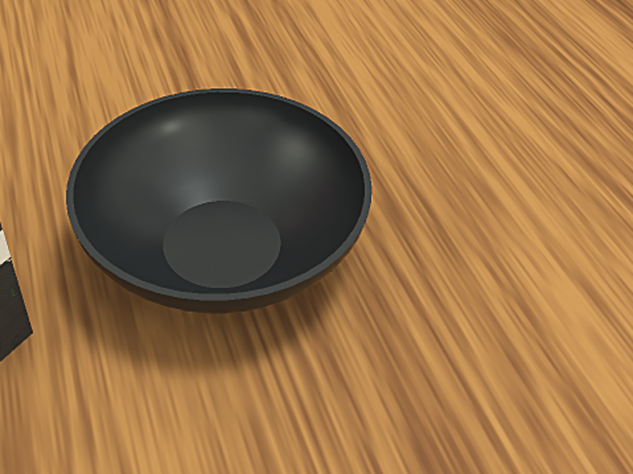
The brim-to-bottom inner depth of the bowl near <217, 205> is 3 cm.
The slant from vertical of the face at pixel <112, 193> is 43°.
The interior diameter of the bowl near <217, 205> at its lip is 11 cm.
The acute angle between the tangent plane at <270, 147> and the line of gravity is 43°.
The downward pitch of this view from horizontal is 47°.
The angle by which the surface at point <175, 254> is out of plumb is 90°.
